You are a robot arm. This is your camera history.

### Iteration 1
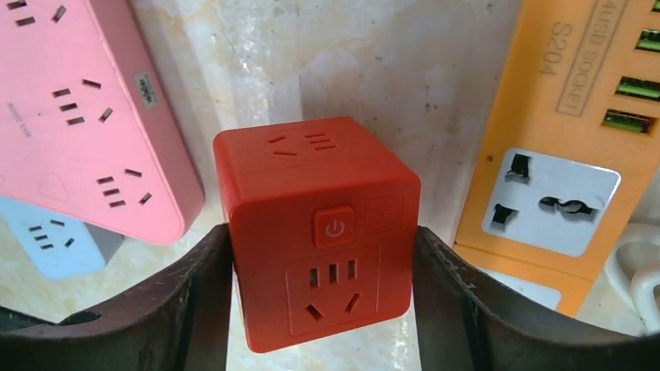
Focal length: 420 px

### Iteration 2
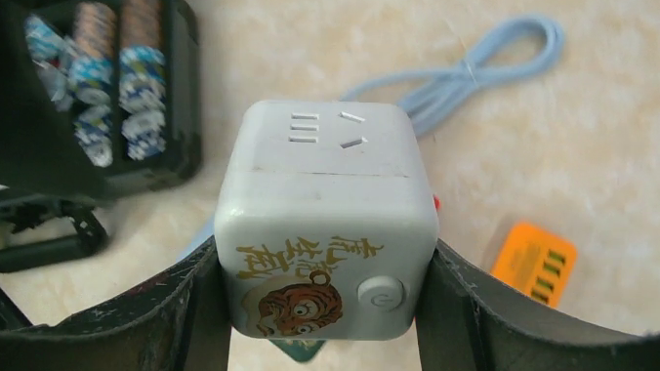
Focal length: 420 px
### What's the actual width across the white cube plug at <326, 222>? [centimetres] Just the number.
5.4

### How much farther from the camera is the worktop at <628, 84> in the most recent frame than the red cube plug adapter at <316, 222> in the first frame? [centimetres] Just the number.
24.7

